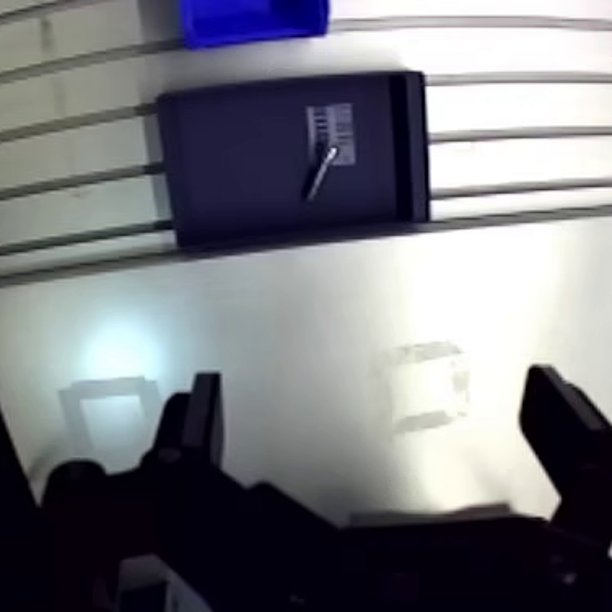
[request] What would a ruler say the dark tray near (x=220, y=153) is, lengthwise in metres? Return JSON.
[reply] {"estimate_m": 0.211}
[request] check: width of the dark tray near (x=220, y=153) < 0.3 m? Return JSON.
[reply] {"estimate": true}
